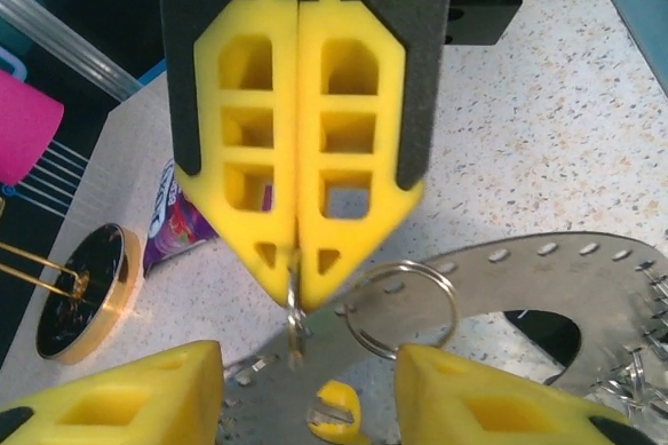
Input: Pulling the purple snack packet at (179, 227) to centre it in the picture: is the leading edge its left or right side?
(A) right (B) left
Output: A
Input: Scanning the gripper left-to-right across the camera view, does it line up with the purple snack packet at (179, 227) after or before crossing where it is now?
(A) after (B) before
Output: B
